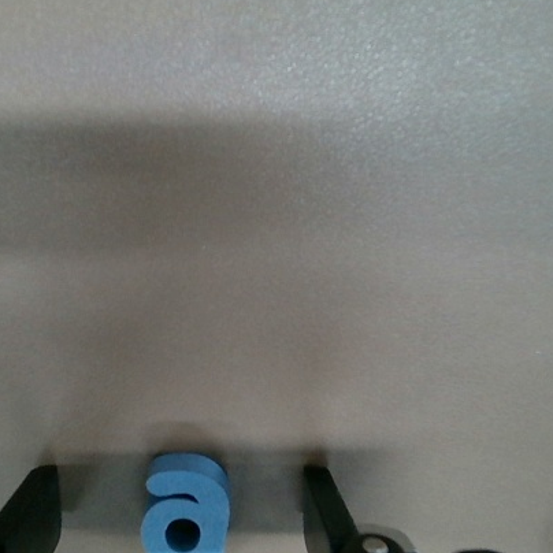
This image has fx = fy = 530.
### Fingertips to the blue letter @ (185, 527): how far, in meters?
0.015

